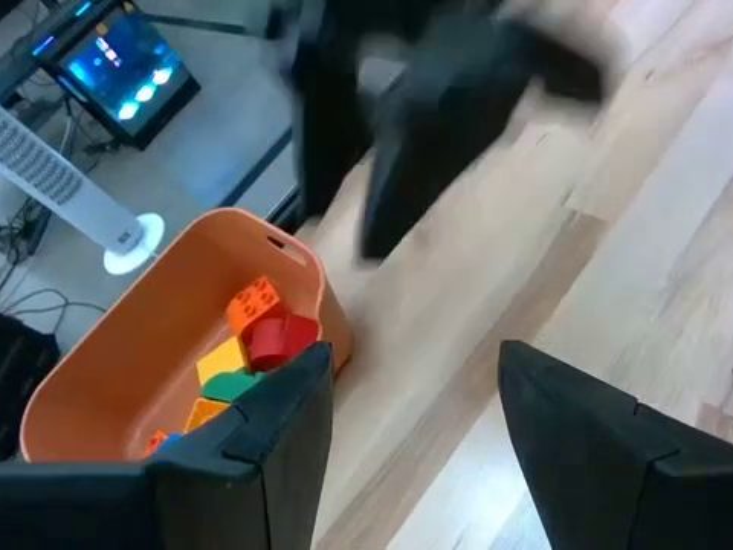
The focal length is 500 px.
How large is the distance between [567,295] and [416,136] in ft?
0.61

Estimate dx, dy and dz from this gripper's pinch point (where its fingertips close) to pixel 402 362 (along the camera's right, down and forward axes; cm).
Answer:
(1.3, 3.9, 22.2)

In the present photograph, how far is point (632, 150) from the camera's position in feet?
1.16

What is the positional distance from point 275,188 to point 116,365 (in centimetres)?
159.6

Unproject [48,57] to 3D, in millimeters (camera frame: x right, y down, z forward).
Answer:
(-1379, -944, 2140)

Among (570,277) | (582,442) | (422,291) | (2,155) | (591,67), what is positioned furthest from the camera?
(2,155)

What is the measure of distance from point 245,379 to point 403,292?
0.414ft

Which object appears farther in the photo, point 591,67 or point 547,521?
point 591,67

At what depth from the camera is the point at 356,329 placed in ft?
1.18

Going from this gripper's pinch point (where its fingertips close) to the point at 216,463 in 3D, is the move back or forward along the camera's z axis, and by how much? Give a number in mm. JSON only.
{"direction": "back", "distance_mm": 52}

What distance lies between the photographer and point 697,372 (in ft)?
0.86

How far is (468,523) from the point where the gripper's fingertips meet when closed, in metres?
0.20

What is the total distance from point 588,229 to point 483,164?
10.6 centimetres

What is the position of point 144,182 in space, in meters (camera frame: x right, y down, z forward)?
(-1.035, -0.431, 2.308)

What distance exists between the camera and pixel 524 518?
25.5cm

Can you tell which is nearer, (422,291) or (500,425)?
(500,425)

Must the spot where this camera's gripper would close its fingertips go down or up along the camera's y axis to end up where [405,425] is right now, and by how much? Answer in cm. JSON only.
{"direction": "down", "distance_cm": 7.4}

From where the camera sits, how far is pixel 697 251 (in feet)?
0.97

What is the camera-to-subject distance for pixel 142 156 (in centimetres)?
245.3

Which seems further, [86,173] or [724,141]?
[86,173]

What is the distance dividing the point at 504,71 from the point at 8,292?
2712 millimetres

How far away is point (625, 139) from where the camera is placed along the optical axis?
14.16 inches

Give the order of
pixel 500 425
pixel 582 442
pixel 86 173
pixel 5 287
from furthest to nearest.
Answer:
pixel 86 173 → pixel 5 287 → pixel 500 425 → pixel 582 442

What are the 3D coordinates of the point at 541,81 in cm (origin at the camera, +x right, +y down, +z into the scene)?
(4.9, -5.4, 13.7)

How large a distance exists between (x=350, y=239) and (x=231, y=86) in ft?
7.83

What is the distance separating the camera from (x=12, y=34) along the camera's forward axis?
2440mm

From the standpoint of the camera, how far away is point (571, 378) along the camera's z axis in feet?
0.28
